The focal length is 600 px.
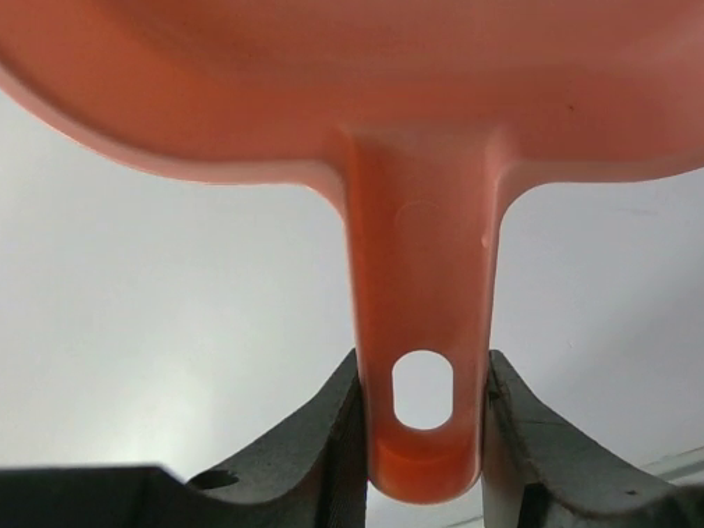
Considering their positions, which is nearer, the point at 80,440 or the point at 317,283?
the point at 317,283

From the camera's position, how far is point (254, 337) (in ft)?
1.379

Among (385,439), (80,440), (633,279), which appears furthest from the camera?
(80,440)

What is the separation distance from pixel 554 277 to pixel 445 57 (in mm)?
286

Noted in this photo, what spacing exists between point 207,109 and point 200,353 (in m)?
0.343

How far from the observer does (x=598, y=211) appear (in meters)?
0.337

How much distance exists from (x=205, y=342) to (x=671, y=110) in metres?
0.370

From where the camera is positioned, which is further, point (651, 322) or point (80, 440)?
point (80, 440)

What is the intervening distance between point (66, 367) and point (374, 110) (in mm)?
406

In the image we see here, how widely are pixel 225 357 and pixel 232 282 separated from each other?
7.2 cm

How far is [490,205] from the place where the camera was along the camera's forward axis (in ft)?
0.340

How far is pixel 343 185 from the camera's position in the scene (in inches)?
4.04

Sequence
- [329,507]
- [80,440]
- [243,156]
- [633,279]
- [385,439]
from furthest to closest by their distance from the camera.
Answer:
[80,440] → [633,279] → [385,439] → [243,156] → [329,507]

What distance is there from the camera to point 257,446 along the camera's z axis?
8.9 centimetres

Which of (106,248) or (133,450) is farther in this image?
(133,450)

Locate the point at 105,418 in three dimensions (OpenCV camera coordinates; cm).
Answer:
(-18.7, 11.9, 48.3)

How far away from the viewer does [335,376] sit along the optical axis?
0.124 m

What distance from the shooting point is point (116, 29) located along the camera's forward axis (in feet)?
0.364

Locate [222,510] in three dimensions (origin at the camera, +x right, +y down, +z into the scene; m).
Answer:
(-0.009, 0.018, 0.044)

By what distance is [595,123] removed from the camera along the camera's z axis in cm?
10.0

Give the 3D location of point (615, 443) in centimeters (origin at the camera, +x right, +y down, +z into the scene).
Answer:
(22.5, 15.4, 48.5)

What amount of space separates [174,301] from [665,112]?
0.349 metres

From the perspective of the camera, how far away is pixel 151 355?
435mm
